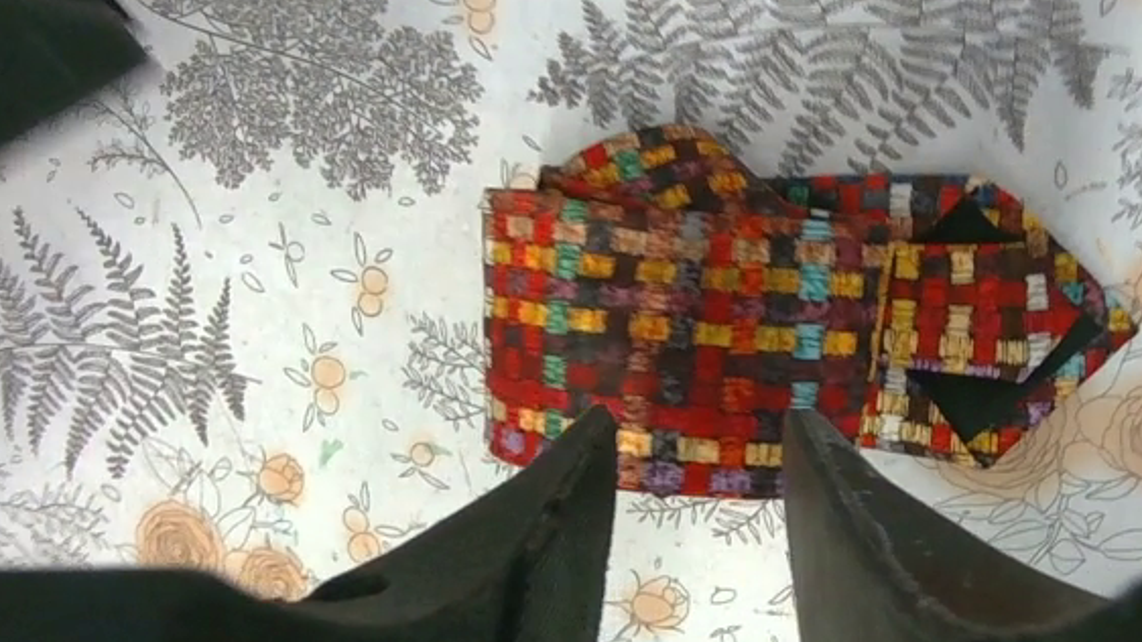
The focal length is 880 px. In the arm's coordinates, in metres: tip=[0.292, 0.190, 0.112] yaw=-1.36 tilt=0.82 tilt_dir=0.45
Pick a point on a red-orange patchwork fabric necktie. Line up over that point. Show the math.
Red-orange patchwork fabric necktie: at (718, 299)
Going straight down, the gripper lands at: (754, 388)
Error right in the picture ~ -0.008 m
Error up in the picture ~ 0.019 m
Picture right, in the arm's axes = (cos(yaw), sin(yaw)) = (cos(-1.36), sin(-1.36)) = (0.209, -0.978)
Picture up, in the arm's axes = (-sin(yaw), cos(yaw)) = (0.978, 0.209)
Move = error right * picture right + error up * picture up = -0.008 * (0.209, -0.978) + 0.019 * (0.978, 0.209) = (0.017, 0.012) m
New position = tip + move = (0.292, 0.190) + (0.017, 0.012) = (0.309, 0.202) m
Length of the move = sqrt(0.017**2 + 0.012**2) = 0.021 m
Lined up before moving (within 0.02 m)? 0.021 >= 0.02, so no
